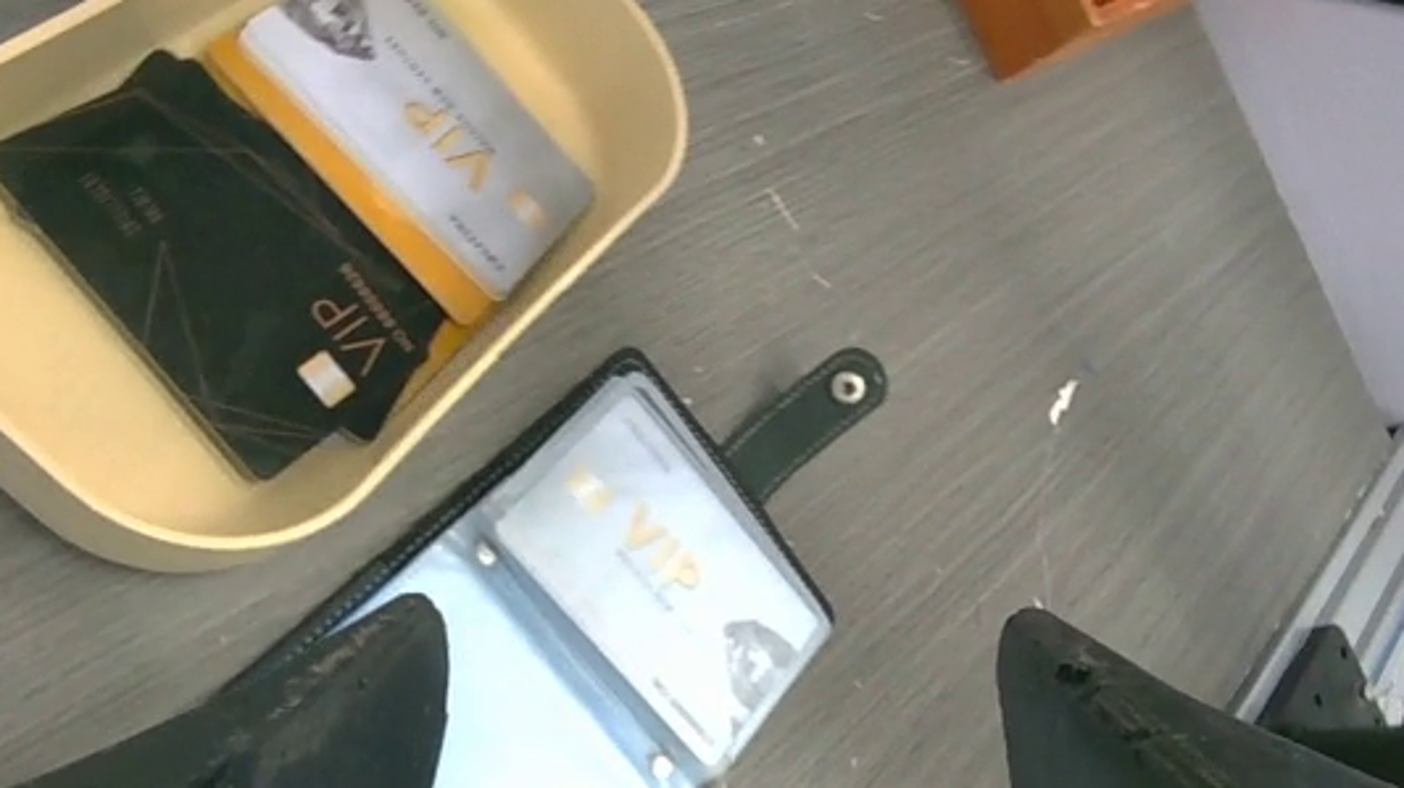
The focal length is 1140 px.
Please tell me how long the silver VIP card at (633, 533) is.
~0.093 metres
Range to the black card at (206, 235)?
~0.248 metres
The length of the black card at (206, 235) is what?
~0.089 metres
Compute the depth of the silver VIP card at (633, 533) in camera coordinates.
~0.294 metres
